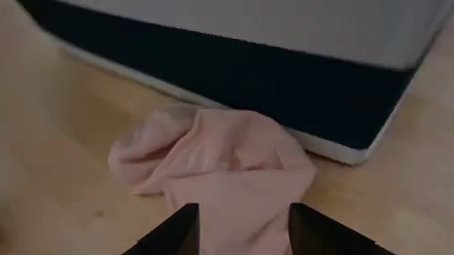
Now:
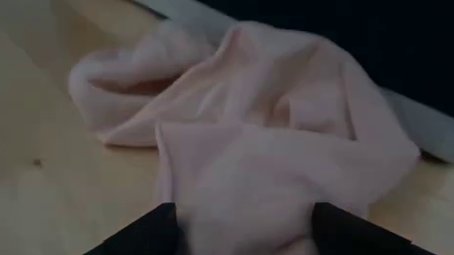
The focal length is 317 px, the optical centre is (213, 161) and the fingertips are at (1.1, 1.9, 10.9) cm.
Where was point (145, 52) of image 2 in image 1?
[149, 133]
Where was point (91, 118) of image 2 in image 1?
[126, 180]
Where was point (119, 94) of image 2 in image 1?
[139, 163]
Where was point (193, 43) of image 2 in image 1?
[177, 122]
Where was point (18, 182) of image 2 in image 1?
[92, 228]
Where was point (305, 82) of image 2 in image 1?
[247, 139]
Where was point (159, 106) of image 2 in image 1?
[164, 167]
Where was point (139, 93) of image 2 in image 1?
[151, 159]
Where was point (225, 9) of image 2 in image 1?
[192, 89]
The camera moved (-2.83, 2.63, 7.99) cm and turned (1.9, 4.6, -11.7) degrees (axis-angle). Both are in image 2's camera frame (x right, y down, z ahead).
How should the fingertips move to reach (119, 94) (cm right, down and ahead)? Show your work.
Same point in image 1: (139, 163)
Lens distortion: small
Corrected for the turn = (139, 163) rotated by (-1.9, -4.6, 11.7) degrees = (112, 156)
Parallax in y = 156 - 94 = 62 px
Pixels from centre = 156 - 161 = -5 px
Depth = (focal length × move down - pixels from centre × move ahead) / parallax = (317 × 2.63 - (-5) × 7.99) / 62 = (833.71 - (-39.95)) / 62 = 873.66 / 62 = 14.1 cm
Right of the camera = (x - centre x) × depth / focal length = (119 - 213) × 14.1 / 317 = -4.2 cm
Down from the camera = (y - centre y) × depth / focal length = (94 - 161) × 14.1 / 317 = -3.0 cm
From the fingertips = (right, down, depth) - fingertips = (-4.2, -3.0, 14.1) - (1.1, 1.9, 10.9) = (-5.3, -4.9, 3.2) cm
Would closing now pinch that exact spot? no
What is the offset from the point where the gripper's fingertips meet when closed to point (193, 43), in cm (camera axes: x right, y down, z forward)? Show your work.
Same point in image 1: (177, 122)
Lens distortion: small
Corrected for the turn = (177, 122) rotated by (-1.9, -4.6, 11.7) degrees = (159, 123)
Parallax in y = 123 - 43 = 80 px
Pixels from centre = 123 - 161 = -38 px
Depth = (focal length × move down - pixels from centre × move ahead) / parallax = (317 × 2.63 - (-38) × 7.99) / 80 = (833.71 - (-303.62)) / 80 = 1137.33 / 80 = 14.2 cm
Right of the camera = (x - centre x) × depth / focal length = (193 - 213) × 14.2 / 317 = -0.9 cm
Down from the camera = (y - centre y) × depth / focal length = (43 - 161) × 14.2 / 317 = -5.3 cm
From the fingertips = (right, down, depth) - fingertips = (-0.9, -5.3, 14.2) - (1.1, 1.9, 10.9) = (-2.0, -7.2, 3.3) cm
Would closing now pinch that exact spot? no
